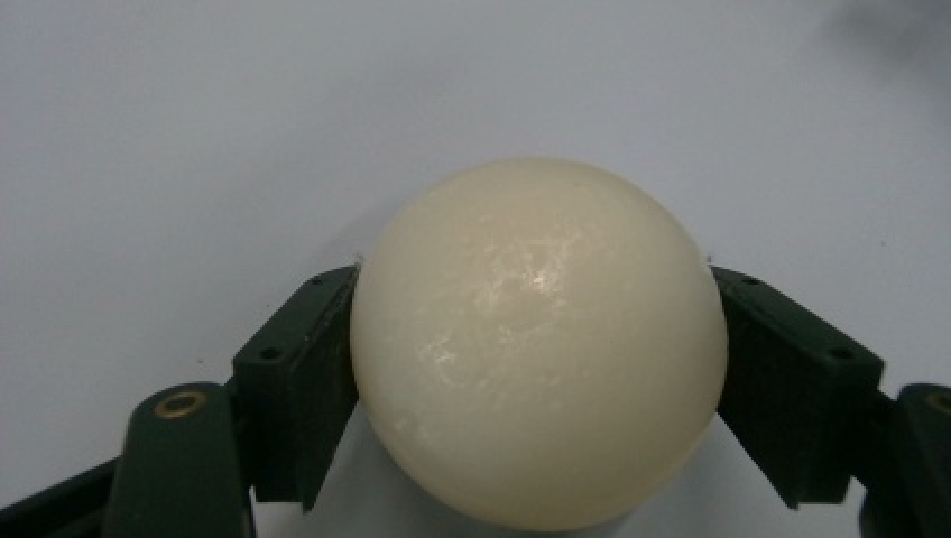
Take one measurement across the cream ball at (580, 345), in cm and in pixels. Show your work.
Real size: about 5.9 cm
Endpoints: (353, 345), (725, 345)
Apparent size = 725 - 353 = 372 px
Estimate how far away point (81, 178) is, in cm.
12.6
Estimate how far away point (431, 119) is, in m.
0.136
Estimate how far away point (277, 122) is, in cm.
13.4
